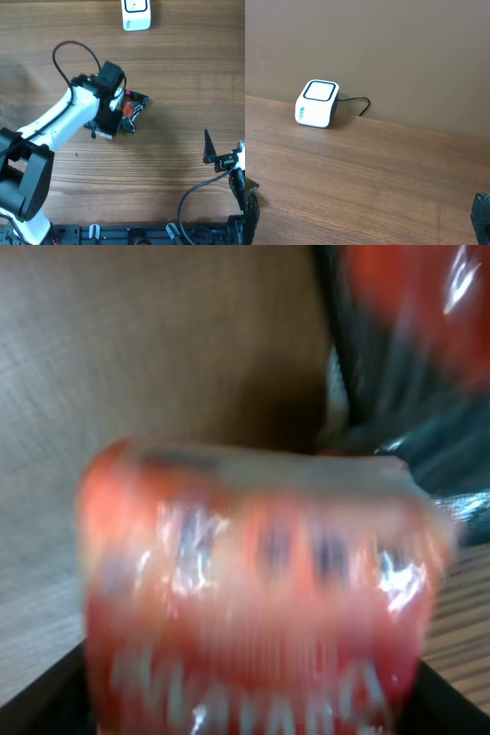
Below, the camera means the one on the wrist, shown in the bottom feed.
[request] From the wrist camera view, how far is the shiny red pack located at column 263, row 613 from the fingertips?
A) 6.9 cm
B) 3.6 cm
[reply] B) 3.6 cm
